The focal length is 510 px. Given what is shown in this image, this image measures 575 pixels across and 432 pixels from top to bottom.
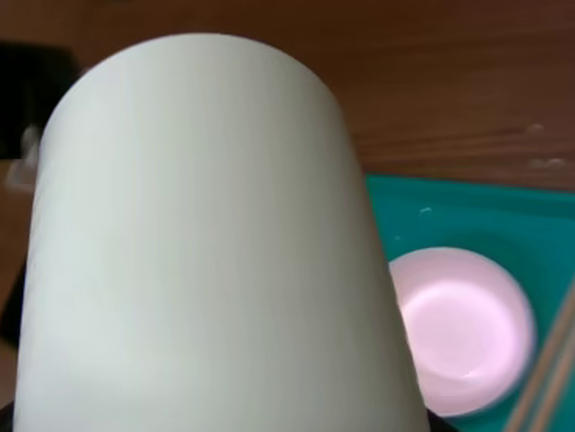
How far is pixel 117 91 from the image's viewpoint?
3.41 inches

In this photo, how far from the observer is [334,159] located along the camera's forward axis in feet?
0.30

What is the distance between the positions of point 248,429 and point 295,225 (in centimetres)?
3.0

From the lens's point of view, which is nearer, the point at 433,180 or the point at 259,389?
the point at 259,389

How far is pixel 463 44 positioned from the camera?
0.53 m

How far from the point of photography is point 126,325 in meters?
0.07

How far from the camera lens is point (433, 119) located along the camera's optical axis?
0.51 m

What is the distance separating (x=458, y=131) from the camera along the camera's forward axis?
1.621 feet

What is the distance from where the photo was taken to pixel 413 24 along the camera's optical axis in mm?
577

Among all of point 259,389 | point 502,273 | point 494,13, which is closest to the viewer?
point 259,389

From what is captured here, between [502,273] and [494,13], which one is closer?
[502,273]

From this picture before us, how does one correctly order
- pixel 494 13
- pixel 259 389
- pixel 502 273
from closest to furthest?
1. pixel 259 389
2. pixel 502 273
3. pixel 494 13

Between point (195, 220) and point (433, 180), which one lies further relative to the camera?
point (433, 180)

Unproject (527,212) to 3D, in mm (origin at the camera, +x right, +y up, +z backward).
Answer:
(186, 2, -426)

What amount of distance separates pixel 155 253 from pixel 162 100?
1.12 inches

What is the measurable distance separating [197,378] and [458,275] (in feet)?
1.22

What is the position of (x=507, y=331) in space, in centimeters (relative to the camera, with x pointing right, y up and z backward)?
(15.3, -8.2, -37.8)

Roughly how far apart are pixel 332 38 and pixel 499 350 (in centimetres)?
41.5

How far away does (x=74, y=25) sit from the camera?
3.051 ft

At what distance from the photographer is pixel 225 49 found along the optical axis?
0.299 feet

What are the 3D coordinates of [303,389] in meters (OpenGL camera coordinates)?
(0.002, -0.022, -0.064)

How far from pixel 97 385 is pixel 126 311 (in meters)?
0.01

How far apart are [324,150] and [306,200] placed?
0.046ft
